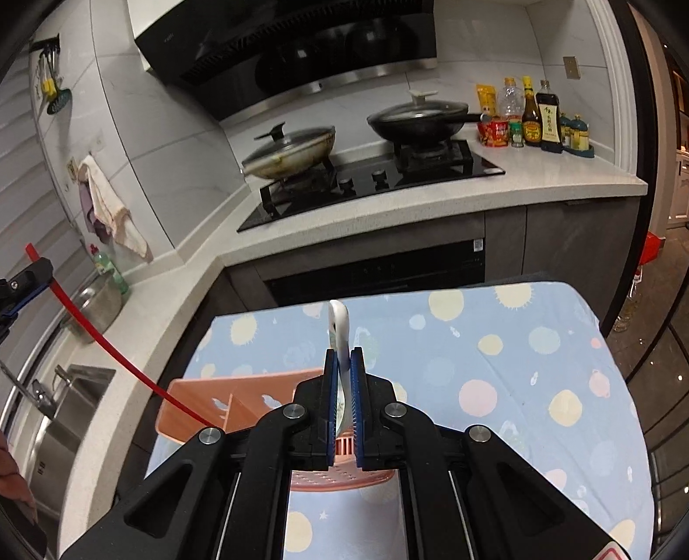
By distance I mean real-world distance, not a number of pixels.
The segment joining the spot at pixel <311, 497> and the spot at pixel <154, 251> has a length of 780 mm.
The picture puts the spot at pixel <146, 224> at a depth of 620 mm.
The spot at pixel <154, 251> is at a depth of 677 mm.
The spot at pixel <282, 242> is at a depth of 630 mm.
